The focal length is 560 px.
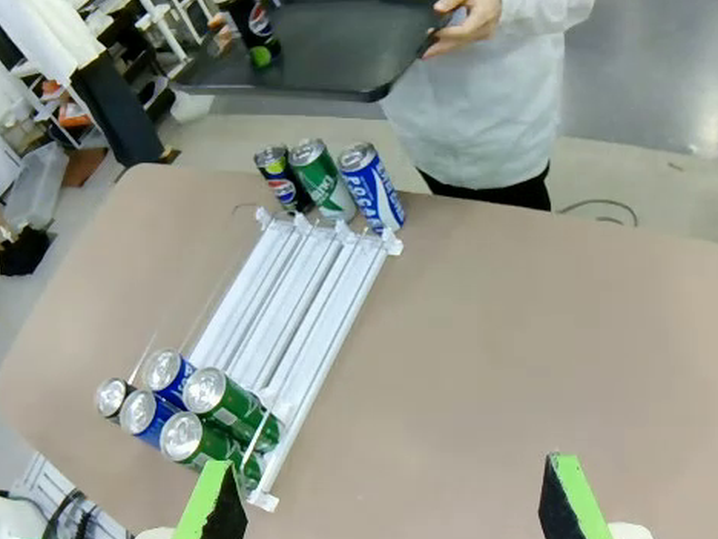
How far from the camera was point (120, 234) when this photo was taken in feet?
3.333

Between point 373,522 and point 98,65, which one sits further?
point 98,65

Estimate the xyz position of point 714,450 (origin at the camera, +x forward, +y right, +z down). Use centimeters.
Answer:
(45.4, 35.2, 18.0)

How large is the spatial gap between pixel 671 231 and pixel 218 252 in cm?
142.4

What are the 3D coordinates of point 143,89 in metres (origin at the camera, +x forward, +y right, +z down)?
(3.215, -1.369, -1.129)

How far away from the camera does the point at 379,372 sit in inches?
25.47

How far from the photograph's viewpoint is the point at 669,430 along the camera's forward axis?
48.5 centimetres

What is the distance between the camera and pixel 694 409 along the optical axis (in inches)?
19.15

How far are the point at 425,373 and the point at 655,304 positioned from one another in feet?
0.911

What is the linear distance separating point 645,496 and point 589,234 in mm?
328

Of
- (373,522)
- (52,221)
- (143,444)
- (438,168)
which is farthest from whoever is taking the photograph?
(52,221)

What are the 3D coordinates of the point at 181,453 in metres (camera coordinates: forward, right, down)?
(0.509, -0.177, 0.178)

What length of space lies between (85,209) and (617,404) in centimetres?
303.9

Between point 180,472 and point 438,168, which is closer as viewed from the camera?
point 180,472

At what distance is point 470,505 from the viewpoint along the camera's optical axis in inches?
20.48

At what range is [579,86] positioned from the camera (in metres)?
2.102

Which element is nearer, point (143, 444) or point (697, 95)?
point (143, 444)

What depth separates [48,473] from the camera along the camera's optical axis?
0.922 meters

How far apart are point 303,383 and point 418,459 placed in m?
0.177

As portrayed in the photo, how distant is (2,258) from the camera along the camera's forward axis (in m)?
2.824

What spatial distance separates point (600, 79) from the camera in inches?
82.39

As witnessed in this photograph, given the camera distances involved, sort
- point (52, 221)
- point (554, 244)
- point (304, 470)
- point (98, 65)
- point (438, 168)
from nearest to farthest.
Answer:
point (304, 470) < point (554, 244) < point (438, 168) < point (98, 65) < point (52, 221)

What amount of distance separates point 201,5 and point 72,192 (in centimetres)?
152.2
